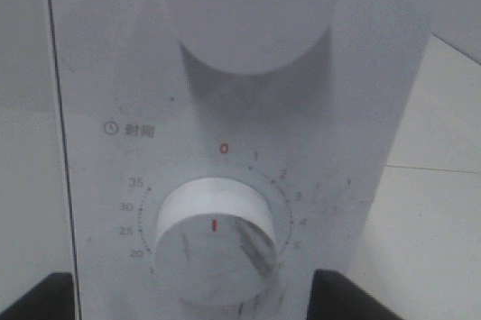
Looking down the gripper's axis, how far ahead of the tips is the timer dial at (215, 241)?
0.013 metres
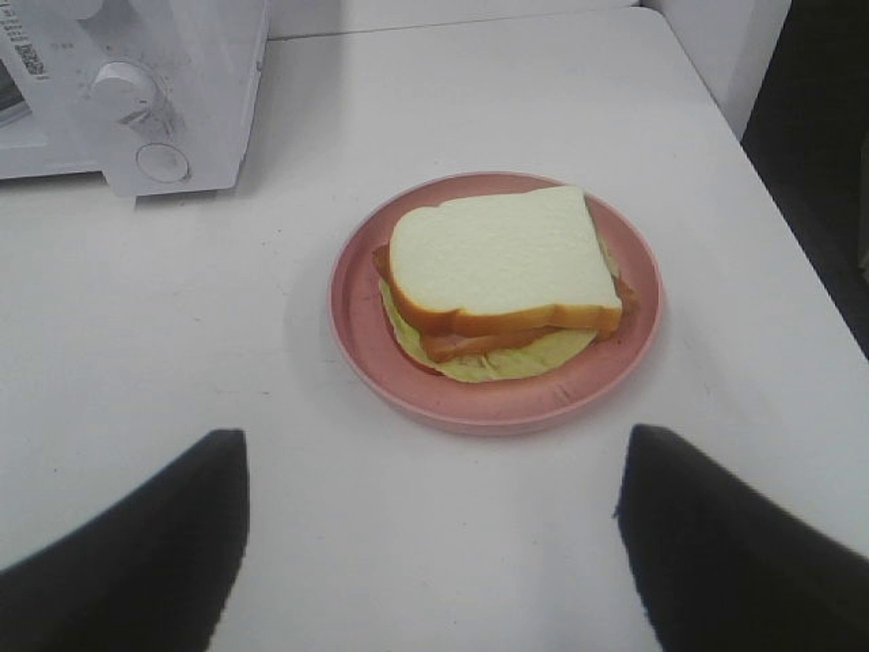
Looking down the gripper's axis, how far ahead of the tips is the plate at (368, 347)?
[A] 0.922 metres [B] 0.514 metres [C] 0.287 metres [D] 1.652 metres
C
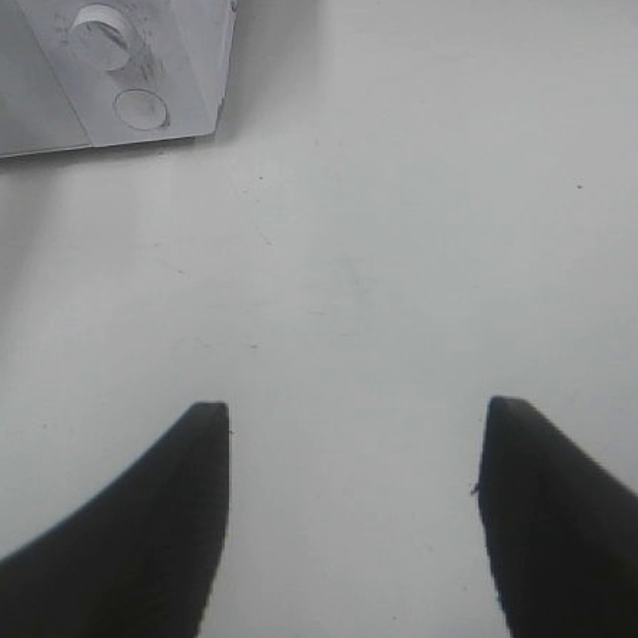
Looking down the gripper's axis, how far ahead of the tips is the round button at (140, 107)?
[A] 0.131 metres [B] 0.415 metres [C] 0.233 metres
B
